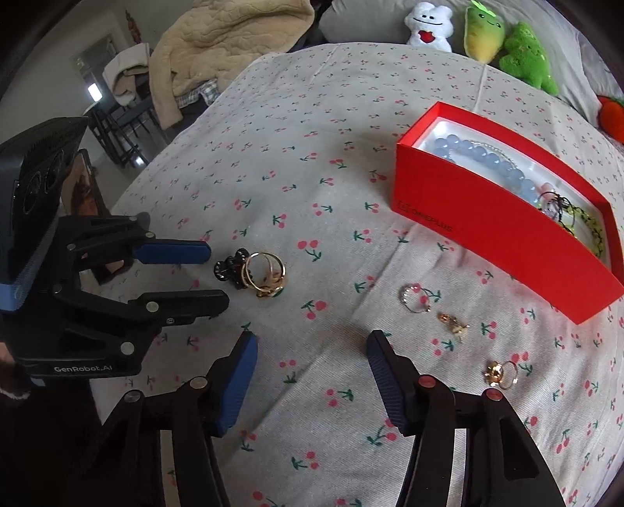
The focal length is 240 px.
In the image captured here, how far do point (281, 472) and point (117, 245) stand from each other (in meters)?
0.167

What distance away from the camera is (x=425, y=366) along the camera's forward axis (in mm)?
109

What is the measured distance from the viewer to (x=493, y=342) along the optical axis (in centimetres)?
10.5

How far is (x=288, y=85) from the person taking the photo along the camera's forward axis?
0.351m

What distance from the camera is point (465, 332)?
0.113m

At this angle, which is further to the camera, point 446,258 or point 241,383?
point 446,258

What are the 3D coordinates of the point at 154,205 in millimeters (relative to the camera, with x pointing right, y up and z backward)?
(-203, 88, -250)

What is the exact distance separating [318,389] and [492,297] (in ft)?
0.373

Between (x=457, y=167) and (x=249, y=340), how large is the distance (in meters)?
0.134

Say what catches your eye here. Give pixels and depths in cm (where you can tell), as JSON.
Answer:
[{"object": "beaded hoop", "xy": [414, 298]}, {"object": "red box", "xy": [488, 242], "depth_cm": 11.7}, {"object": "gold flower ring", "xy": [501, 373]}, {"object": "gold charm", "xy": [452, 322], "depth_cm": 11.7}, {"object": "black hair clip", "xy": [230, 267], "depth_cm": 14.3}]

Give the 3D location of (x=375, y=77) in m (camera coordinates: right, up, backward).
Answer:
(0.101, 0.318, -0.281)

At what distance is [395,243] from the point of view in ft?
0.469

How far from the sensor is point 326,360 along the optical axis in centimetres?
11.9

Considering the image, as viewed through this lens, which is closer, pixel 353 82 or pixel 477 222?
pixel 477 222

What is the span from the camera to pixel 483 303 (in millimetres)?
115

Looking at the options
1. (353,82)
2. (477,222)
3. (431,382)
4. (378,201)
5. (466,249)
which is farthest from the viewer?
(353,82)

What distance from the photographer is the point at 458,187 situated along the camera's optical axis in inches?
4.20

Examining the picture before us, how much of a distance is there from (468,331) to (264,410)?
0.391 ft
